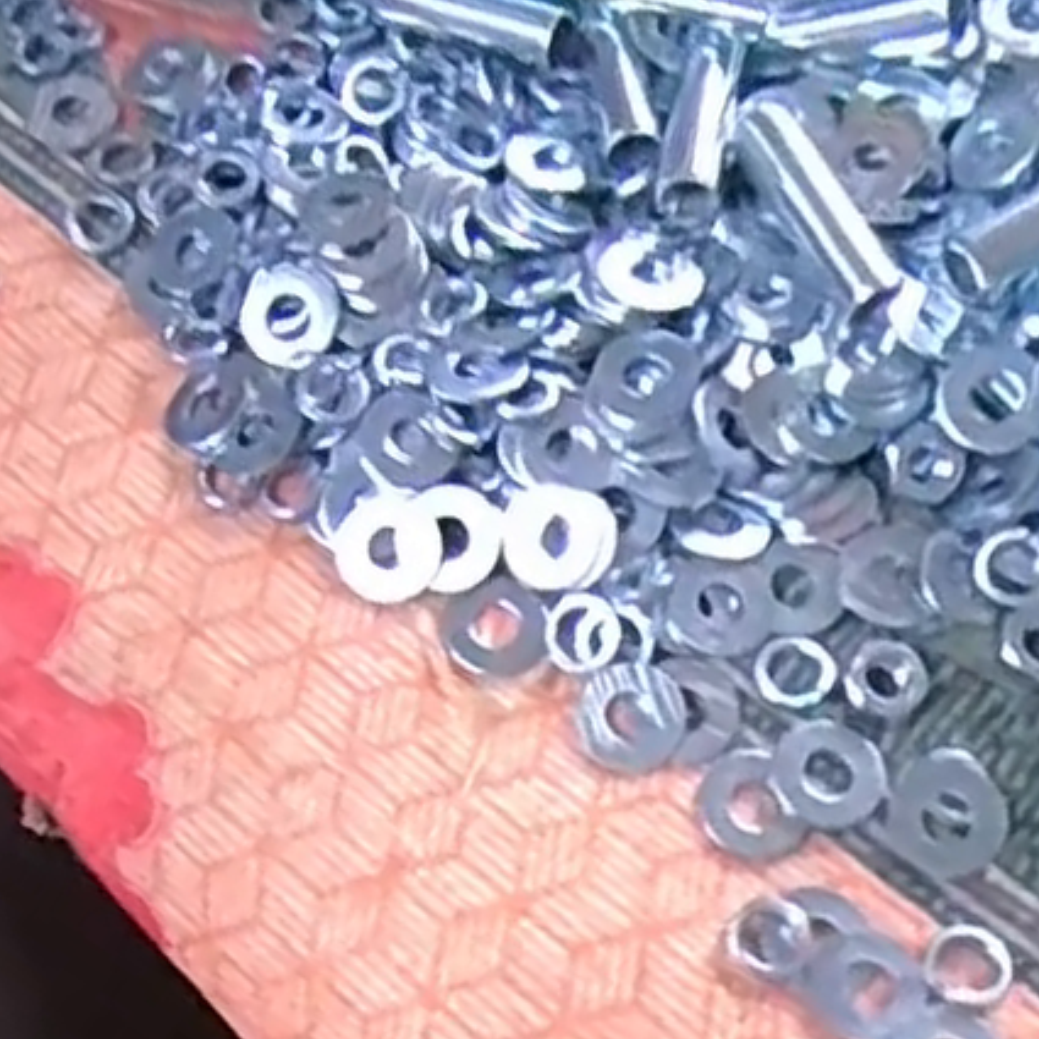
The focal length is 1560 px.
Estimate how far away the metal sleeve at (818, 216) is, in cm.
28.2
